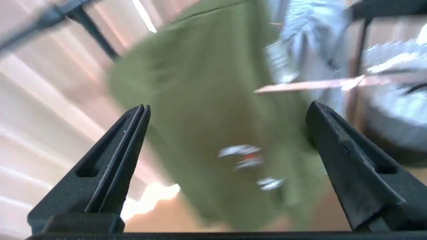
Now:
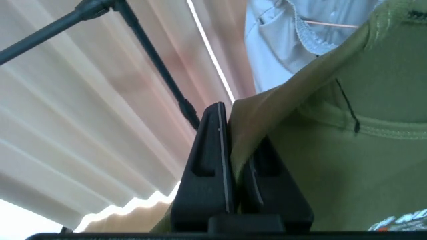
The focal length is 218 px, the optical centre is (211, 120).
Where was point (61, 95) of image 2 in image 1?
[5, 115]
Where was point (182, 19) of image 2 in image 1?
[133, 24]
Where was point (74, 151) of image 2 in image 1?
[27, 175]
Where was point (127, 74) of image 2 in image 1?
[81, 84]
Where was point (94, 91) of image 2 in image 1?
[45, 105]
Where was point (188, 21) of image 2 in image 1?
[139, 25]
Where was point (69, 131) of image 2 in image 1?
[18, 153]
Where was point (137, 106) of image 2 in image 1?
[95, 115]
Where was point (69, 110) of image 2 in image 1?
[17, 130]
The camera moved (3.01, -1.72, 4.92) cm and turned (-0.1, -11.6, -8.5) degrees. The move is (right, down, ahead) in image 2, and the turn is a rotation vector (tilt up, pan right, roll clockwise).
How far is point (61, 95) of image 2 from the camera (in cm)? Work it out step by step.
Match in image 1: (5, 115)
Lens distortion: small
Without the rotation = (5, 115) rotated by (0.1, 11.6, 8.5) degrees = (78, 92)
Disparity in x = 78 - 61 = 17 px
Pixels from centre = 78 - 211 = -133 px
Depth = (focal length · move right - pixels from centre · move ahead) / disparity = (218 · 3.01 - (-133) · 4.92) / 17 = (656.18 - (-654.36)) / 17 = 1310.54 / 17 = 77.1 cm
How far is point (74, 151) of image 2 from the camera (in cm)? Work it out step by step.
Match in image 1: (27, 175)
Lens distortion: small
Without the rotation = (27, 175) rotated by (0.1, 11.6, 8.5) degrees = (87, 146)
Disparity in x = 87 - 74 = 13 px
Pixels from centre = 87 - 211 = -124 px
Depth = (focal length · move right - pixels from centre · move ahead) / disparity = (218 · 3.01 - (-124) · 4.92) / 13 = (656.18 - (-610.08)) / 13 = 1266.26 / 13 = 97.4 cm
